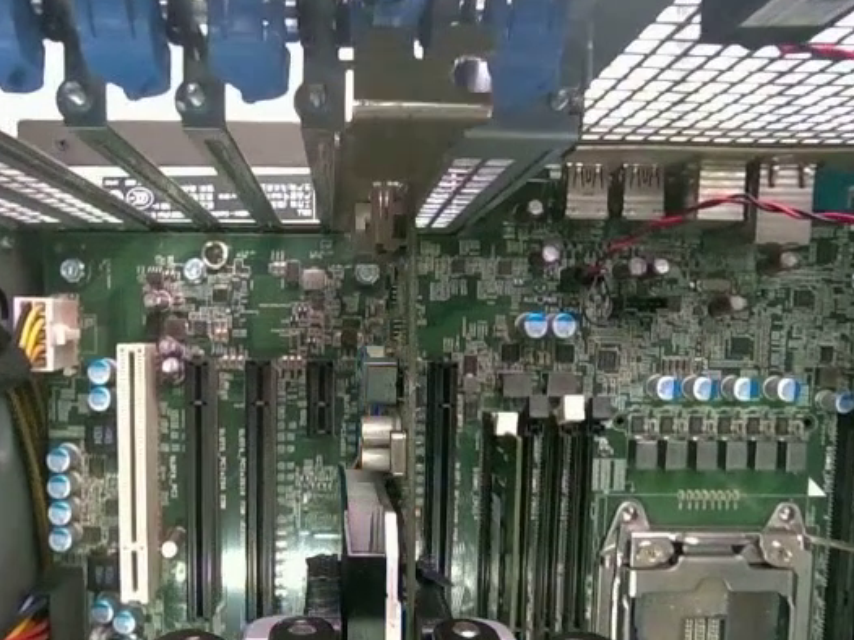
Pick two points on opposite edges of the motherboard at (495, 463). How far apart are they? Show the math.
Real size ≈ 26.5 cm
Opposite edges: (69, 450), (831, 474)
Size in the image = √((831 - 69)² + (474 - 450)²) = 762 px
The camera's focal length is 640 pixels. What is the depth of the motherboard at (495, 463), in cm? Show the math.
Distance from the camera = focal length × real size / size in the image = 640 × 26.5 / 762 = 22.3 cm
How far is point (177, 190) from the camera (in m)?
0.16
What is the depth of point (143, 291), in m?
0.22
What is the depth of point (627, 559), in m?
0.22
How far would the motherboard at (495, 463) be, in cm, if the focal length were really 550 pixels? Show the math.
Distance from the camera = focal length × real size / size in the image = 550 × 26.5 / 762 = 19.1 cm
